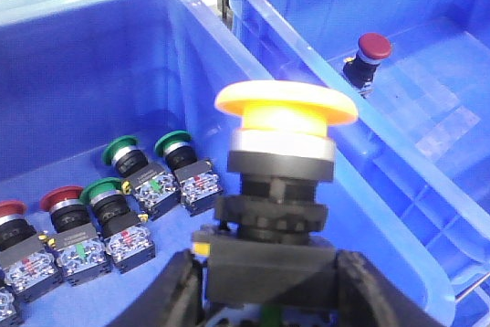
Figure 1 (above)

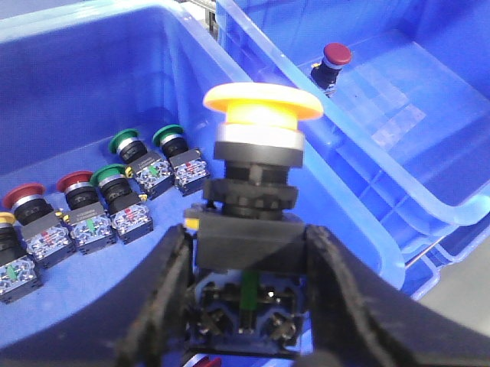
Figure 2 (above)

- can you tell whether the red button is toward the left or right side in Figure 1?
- Right.
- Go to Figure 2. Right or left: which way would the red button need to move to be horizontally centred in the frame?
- Left.
